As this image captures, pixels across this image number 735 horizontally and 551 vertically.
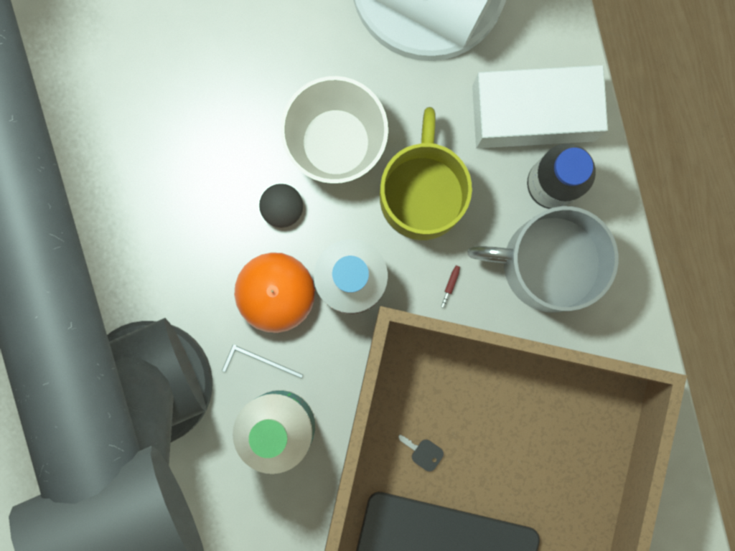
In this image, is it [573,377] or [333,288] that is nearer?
[333,288]

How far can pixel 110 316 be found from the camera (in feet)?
4.686

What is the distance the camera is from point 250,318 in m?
1.377

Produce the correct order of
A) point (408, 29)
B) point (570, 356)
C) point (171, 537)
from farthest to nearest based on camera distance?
point (408, 29) → point (570, 356) → point (171, 537)

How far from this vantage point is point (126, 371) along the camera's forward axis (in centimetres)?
124.3

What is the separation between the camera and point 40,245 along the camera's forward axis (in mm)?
957

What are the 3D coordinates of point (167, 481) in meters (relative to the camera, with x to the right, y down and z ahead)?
(-0.122, 0.126, 0.968)

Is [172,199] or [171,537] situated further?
[172,199]

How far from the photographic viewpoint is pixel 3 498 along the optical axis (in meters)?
1.421

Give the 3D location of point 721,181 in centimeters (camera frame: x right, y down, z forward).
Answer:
(51.6, -13.8, 230.6)

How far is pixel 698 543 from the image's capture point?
4.666ft

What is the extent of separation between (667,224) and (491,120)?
3.286ft

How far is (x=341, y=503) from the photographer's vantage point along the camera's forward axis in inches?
51.30

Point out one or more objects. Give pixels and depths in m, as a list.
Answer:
- mug [557,260]: 1.428 m
- bottle [561,176]: 1.290 m

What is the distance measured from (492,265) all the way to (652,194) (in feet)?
3.053

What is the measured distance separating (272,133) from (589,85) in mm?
289

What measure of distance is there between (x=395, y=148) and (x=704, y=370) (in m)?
1.009

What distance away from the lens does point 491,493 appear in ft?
4.660
